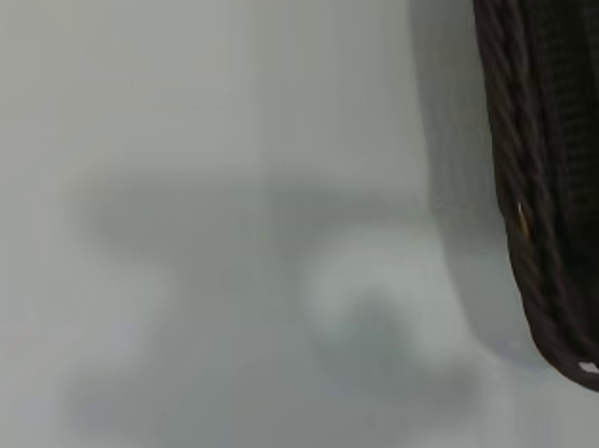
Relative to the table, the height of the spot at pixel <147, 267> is 0 mm.
